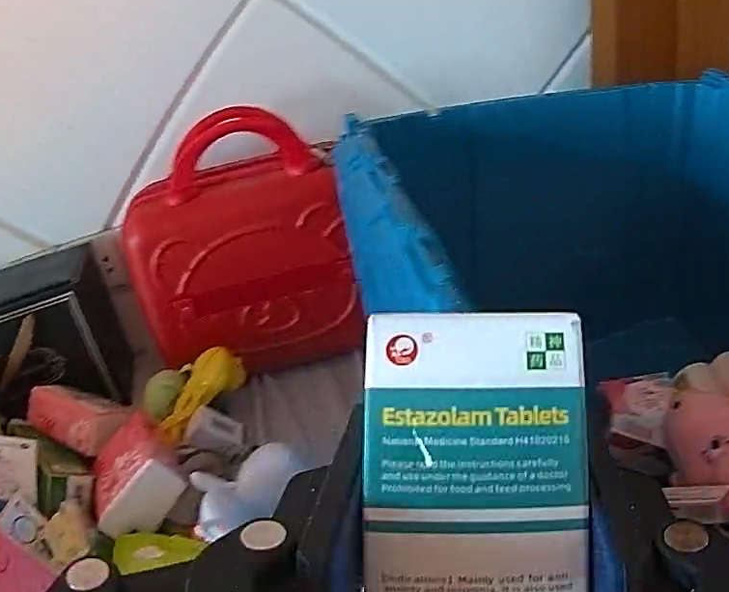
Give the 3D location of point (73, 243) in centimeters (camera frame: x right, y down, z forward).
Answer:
(-38.8, -6.3, 71.9)

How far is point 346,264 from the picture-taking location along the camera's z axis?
63.8 cm

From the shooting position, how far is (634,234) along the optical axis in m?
0.615

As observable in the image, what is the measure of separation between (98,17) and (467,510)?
71.3cm

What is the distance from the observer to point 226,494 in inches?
18.38

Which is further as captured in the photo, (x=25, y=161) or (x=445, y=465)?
(x=25, y=161)

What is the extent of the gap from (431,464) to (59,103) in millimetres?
718

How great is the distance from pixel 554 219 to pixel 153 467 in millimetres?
461

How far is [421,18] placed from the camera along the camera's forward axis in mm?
723

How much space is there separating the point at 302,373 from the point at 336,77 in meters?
0.372

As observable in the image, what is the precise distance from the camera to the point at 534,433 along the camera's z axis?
0.308ft

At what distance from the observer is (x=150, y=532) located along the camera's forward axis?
1.575 feet

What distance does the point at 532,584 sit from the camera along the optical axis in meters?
0.086

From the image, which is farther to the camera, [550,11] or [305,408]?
[550,11]

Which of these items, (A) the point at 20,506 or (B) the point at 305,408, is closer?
(A) the point at 20,506

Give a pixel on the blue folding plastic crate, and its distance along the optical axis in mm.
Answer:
(713, 219), 564 mm

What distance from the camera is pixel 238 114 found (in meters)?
0.626

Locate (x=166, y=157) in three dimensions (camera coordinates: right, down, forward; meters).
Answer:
(-0.256, -0.170, 0.714)
